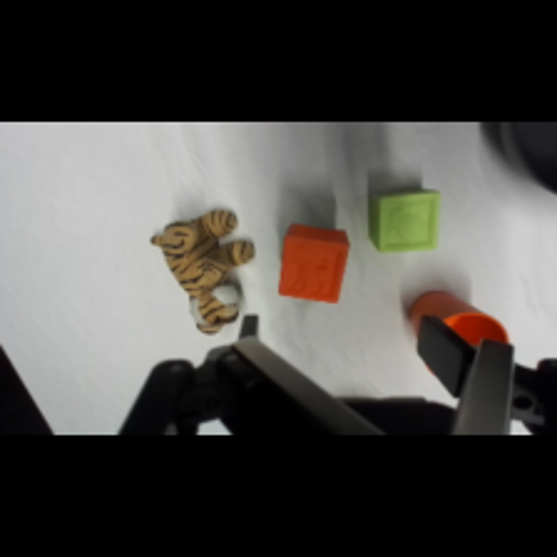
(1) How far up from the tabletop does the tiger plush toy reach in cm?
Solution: 7.5
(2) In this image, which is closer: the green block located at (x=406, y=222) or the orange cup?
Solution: green block
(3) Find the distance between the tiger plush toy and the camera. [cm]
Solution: 31.7
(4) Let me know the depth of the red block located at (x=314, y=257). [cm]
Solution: 29.4
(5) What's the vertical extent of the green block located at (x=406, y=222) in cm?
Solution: 4.9
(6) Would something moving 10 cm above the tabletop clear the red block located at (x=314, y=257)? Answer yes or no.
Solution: Yes
